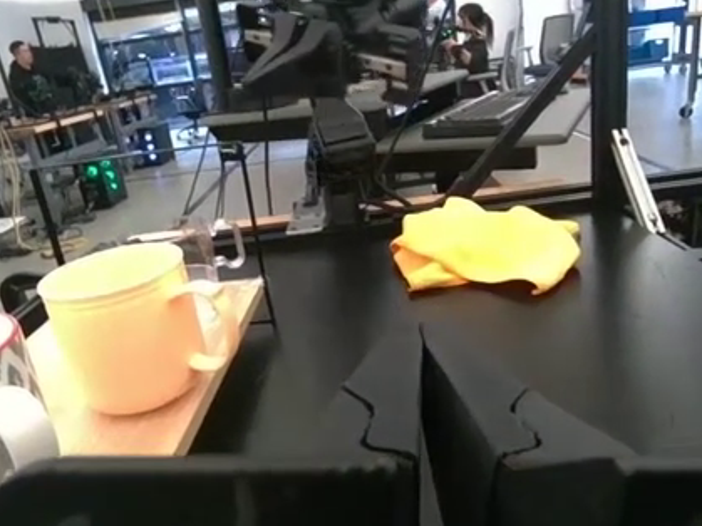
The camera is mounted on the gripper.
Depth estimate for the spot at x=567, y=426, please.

6.3 centimetres

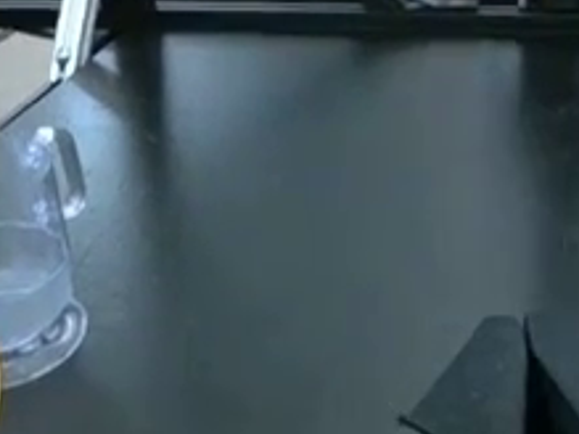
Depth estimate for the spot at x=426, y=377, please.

34.8 centimetres

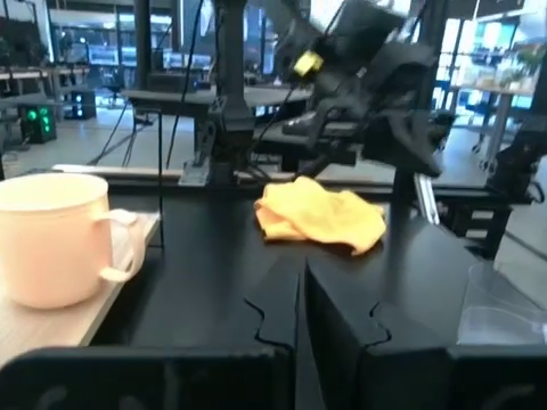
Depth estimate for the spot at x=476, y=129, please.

432.2 centimetres

